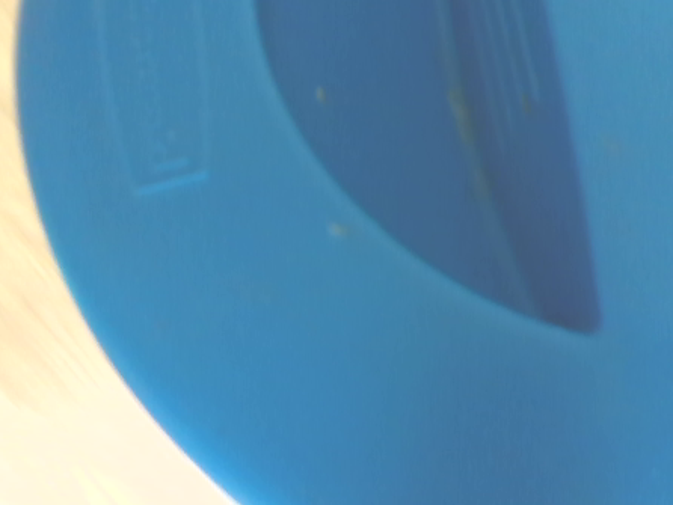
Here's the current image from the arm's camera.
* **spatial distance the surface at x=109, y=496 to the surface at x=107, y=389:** 6.2 cm
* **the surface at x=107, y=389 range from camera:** 43.9 cm
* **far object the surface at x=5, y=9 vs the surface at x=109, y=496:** the surface at x=109, y=496
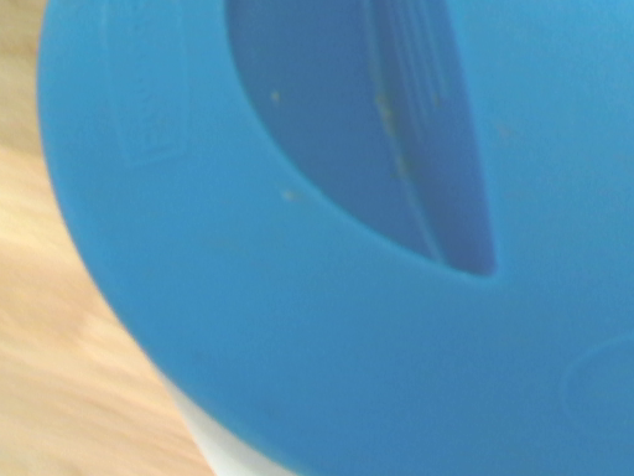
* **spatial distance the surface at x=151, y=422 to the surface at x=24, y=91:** 21.3 cm
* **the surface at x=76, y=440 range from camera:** 39.2 cm
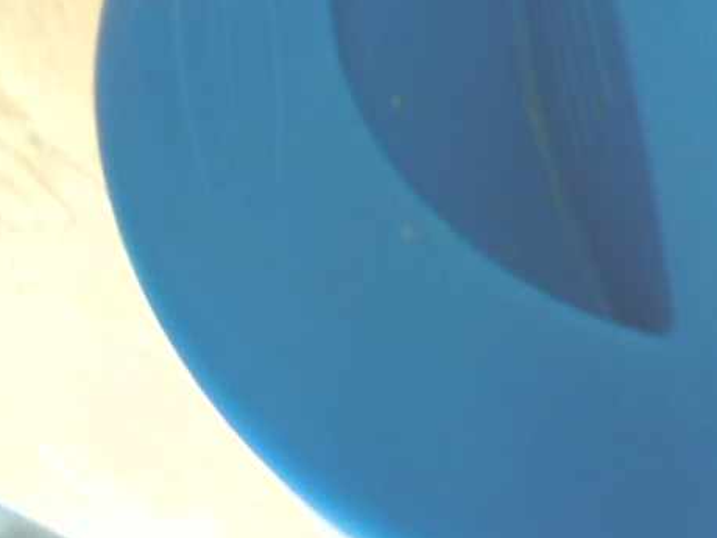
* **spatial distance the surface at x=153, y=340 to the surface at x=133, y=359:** 1.4 cm
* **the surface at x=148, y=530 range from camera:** 49.0 cm
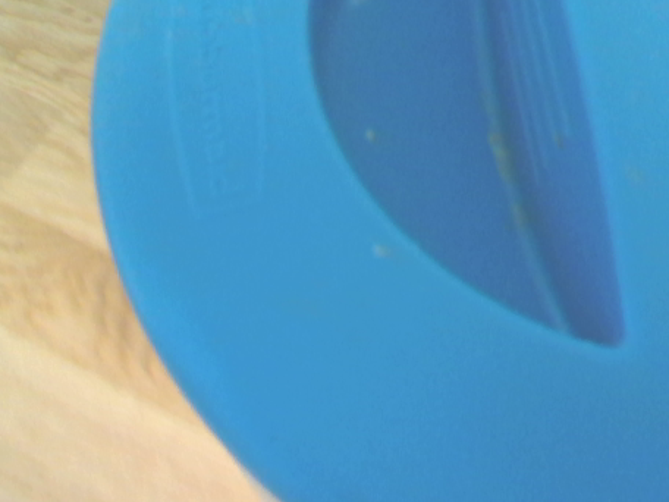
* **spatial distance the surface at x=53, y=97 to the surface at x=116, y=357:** 12.8 cm
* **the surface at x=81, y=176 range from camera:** 40.3 cm
